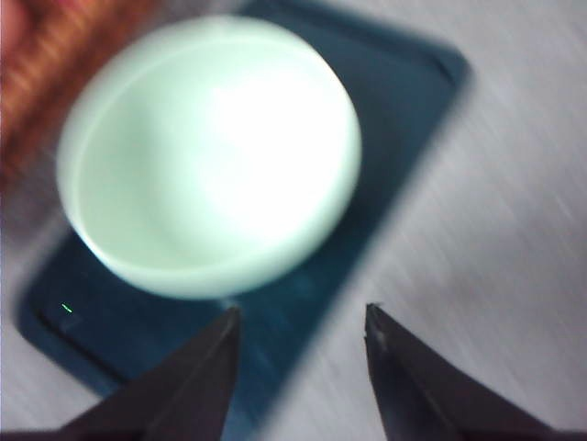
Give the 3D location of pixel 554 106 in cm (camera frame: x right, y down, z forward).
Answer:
(13.9, -6.2, 22.9)

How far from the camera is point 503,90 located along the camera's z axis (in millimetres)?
236

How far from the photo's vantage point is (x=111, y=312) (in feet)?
0.752

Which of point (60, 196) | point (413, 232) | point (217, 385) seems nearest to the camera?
point (217, 385)

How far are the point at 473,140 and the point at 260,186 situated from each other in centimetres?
12.1

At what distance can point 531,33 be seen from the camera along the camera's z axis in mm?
243

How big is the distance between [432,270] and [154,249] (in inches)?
5.53

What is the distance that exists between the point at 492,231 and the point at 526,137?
57 millimetres

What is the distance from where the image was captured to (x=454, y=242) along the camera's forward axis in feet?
0.709

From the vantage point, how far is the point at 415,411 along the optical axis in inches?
3.26

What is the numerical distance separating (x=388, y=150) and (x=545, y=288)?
0.105 meters

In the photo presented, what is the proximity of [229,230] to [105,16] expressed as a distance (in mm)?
162

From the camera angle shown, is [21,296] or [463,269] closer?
[463,269]

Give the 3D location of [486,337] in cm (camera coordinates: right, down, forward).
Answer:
(8.9, 5.7, 20.2)

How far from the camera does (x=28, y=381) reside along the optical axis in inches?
8.96

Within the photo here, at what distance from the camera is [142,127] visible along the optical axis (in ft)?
0.734

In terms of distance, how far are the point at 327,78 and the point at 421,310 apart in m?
0.121

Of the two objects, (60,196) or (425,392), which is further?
(60,196)

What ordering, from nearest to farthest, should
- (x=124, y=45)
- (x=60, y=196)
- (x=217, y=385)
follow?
(x=217, y=385) < (x=60, y=196) < (x=124, y=45)

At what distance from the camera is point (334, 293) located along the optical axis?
21.4cm

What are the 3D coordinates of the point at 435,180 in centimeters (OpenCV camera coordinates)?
(7.3, -2.1, 22.7)

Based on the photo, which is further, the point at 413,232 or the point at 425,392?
the point at 413,232

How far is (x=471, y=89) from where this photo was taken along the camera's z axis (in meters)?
0.239
